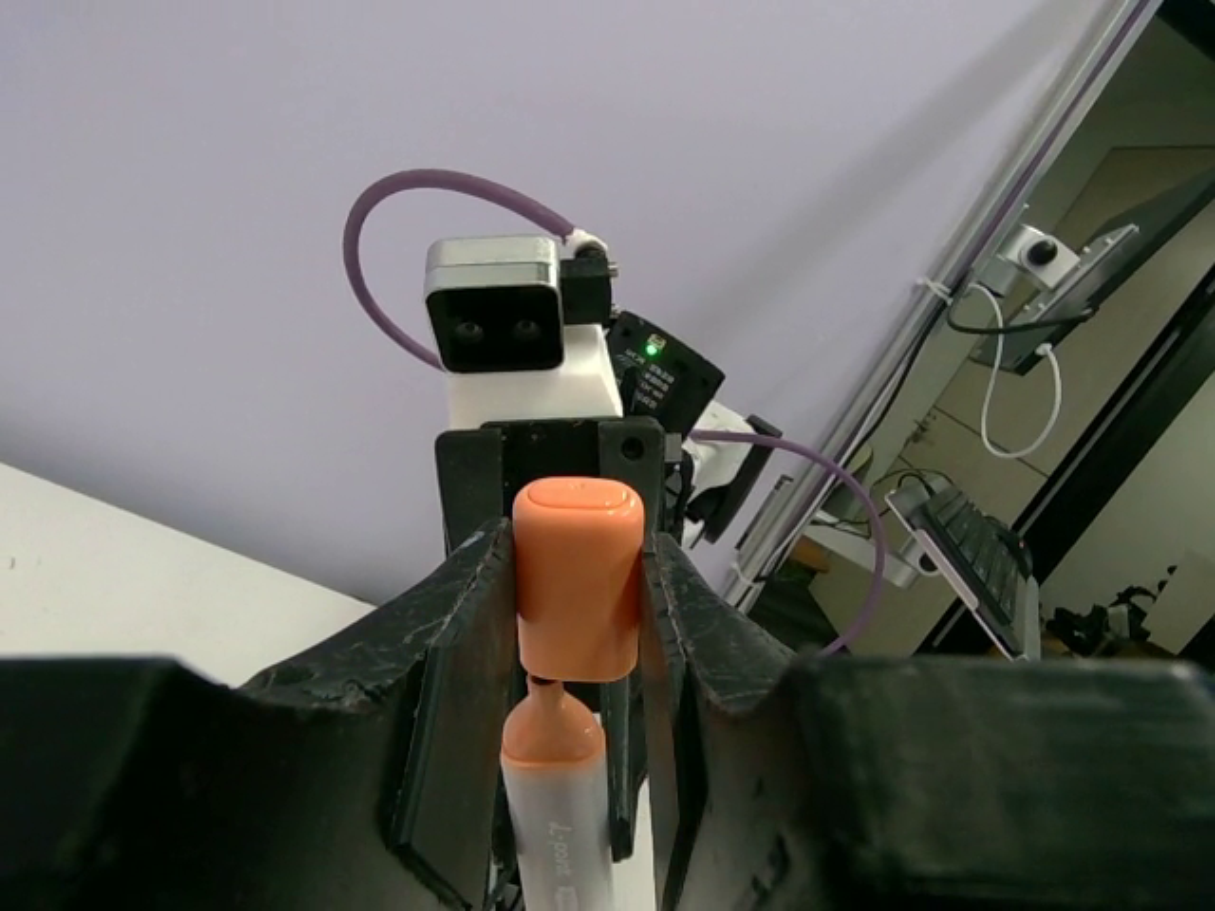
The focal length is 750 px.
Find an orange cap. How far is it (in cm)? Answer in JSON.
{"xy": [579, 526], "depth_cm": 12.8}
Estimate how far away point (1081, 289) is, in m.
0.619
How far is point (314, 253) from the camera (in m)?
0.680
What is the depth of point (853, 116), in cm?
66.3
